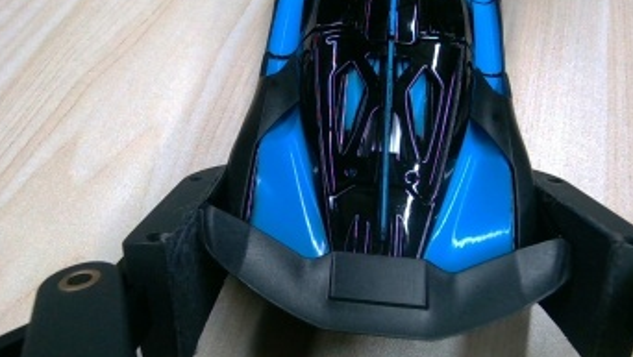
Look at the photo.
Measured from the camera, point (611, 132) is one hundred seventeen millimetres away.
Measured from the camera, point (8, 263) is one hundred nine millimetres away.
Measured from the camera, point (424, 352) is ninety-six millimetres away.
Measured from the camera, point (350, 86) is seventy-eight millimetres away.
Measured from the camera, point (37, 147) is one hundred twenty-three millimetres away.
Measured from the camera, point (230, 298) is one hundred three millimetres away.
Point (467, 328) lies at roughly fifty-seven millimetres from the camera.
Between point (8, 263) and point (611, 132), the distance is one hundred seventy-four millimetres.
